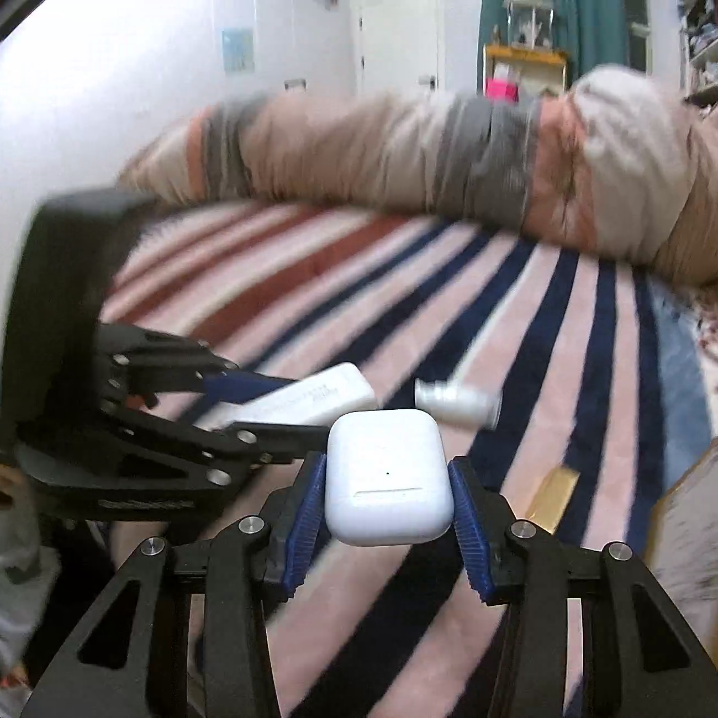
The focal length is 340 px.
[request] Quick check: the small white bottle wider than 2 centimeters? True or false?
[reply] True.
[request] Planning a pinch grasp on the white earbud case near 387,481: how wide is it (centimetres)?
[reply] I'd say 4.0 centimeters.
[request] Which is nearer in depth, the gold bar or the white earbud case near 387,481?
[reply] The white earbud case, I think.
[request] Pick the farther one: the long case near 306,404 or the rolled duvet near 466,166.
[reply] The farther one is the rolled duvet.
